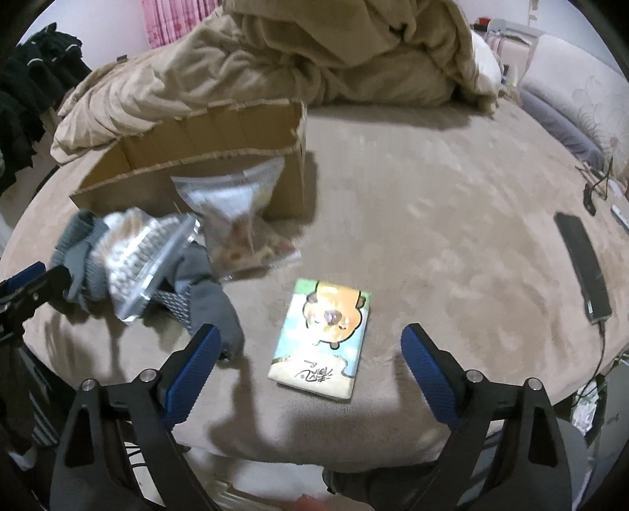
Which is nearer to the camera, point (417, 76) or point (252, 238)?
point (252, 238)

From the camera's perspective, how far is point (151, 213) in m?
0.19

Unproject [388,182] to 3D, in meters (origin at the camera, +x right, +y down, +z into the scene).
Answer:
(0.079, -0.077, 0.231)

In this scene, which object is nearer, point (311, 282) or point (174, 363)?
point (174, 363)

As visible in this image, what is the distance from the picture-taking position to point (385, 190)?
0.729 feet

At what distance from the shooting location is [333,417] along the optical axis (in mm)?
122

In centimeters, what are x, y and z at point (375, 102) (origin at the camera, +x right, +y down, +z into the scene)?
(12.3, -29.7, 38.5)

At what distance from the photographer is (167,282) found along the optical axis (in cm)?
14.6

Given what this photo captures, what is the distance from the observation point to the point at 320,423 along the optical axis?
0.12 metres

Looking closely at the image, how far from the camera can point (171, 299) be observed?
137 mm

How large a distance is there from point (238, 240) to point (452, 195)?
8.41 inches

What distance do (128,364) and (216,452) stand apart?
0.320 ft

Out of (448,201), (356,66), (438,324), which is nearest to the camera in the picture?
(438,324)

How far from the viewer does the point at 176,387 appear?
0.06 m

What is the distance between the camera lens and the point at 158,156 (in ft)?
0.84

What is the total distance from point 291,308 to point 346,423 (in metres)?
0.08

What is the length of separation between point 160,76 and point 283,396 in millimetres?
526

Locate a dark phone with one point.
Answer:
(582, 263)
